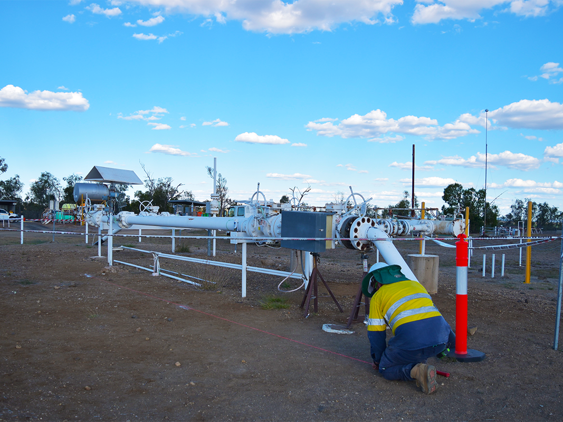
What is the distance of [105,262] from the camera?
1231 cm

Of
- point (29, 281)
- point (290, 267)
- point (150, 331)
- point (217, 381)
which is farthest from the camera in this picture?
point (290, 267)

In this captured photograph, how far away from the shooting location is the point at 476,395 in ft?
12.6

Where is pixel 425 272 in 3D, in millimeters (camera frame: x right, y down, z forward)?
(3053, 1310, 9072)

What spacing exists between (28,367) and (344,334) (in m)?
3.65

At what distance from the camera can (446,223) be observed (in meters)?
11.4

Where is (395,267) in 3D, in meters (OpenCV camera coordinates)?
(1.16, 0.57, 4.32)

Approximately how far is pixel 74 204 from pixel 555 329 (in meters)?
45.6

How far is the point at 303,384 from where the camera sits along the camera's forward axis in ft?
13.2

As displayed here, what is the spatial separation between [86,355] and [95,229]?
2644cm

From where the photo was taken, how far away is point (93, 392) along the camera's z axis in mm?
3788

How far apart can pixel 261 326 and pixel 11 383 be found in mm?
3017

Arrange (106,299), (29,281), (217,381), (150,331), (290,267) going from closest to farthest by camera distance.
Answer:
(217,381) < (150,331) < (106,299) < (29,281) < (290,267)

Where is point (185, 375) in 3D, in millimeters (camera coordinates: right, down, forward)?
(-934, 1607, 4203)

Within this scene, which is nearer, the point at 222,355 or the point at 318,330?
the point at 222,355

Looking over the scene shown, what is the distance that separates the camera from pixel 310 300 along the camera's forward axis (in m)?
6.92

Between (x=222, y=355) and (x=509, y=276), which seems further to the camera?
(x=509, y=276)

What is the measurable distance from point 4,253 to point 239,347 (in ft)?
41.8

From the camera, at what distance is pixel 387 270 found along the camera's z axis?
4.28m

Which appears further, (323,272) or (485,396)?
(323,272)

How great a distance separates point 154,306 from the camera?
23.6 ft

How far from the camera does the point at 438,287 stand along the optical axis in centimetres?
967

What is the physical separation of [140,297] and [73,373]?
3754mm
